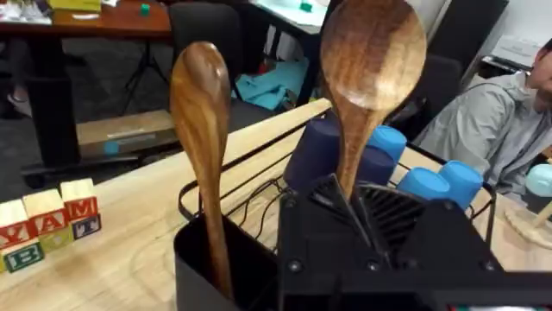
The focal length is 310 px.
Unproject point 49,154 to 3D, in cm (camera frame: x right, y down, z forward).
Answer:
(-98.9, -1.9, 138.7)

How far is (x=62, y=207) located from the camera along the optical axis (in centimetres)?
31.4

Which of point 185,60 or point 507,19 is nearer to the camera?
point 185,60

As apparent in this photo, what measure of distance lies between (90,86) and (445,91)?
2242 millimetres

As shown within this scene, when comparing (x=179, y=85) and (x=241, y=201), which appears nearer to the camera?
(x=179, y=85)

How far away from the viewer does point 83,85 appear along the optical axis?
2.217m

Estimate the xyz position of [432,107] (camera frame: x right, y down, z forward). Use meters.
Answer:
(0.725, -0.232, 1.432)

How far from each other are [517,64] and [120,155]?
2.232 metres

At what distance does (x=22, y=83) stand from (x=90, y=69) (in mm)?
733

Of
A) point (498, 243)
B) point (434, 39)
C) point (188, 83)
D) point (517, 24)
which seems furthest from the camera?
point (434, 39)

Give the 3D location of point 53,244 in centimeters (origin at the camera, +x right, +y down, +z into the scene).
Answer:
(-23.1, 9.0, 32.9)

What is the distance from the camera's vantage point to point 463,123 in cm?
107.3

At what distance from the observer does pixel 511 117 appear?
1.018 m

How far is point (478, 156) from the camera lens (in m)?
1.001

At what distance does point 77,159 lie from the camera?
1475mm

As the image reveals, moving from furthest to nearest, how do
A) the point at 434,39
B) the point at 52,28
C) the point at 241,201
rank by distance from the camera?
the point at 434,39 > the point at 52,28 > the point at 241,201

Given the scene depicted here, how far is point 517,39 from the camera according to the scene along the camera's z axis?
175.9cm

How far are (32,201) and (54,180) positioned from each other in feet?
4.640

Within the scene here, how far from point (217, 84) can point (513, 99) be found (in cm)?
112.1

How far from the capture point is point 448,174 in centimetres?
44.8

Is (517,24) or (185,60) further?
(517,24)

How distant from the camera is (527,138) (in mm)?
1066

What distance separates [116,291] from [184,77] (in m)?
0.229
